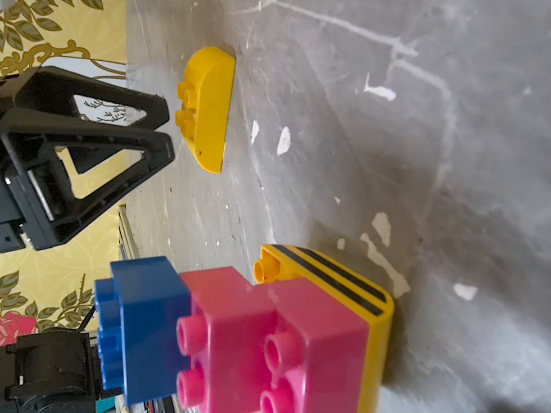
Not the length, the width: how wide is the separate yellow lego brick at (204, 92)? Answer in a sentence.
Width-wise, the separate yellow lego brick at (204, 92) comes in at 2.6 cm.
